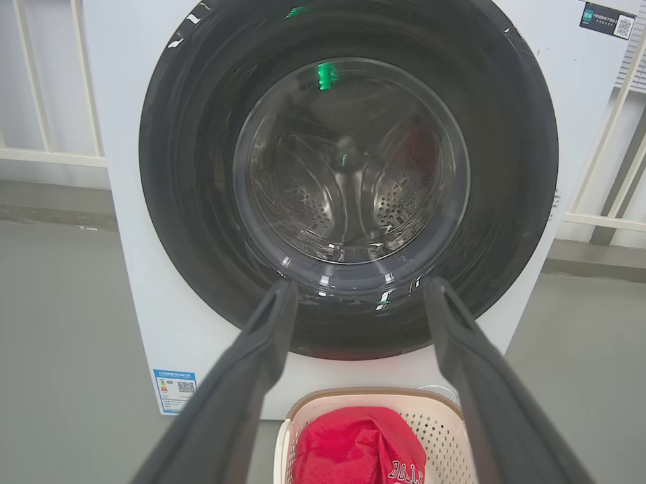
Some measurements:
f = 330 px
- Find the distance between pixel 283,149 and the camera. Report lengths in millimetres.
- Roughly 410 millimetres from the viewpoint.
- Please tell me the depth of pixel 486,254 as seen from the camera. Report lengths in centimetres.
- It's 39.7 centimetres away.
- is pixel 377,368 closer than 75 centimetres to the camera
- Yes
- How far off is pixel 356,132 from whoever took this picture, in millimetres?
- I'd say 389 millimetres.
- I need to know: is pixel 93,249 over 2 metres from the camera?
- No
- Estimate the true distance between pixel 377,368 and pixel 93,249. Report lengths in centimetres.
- It comes to 99.8 centimetres.
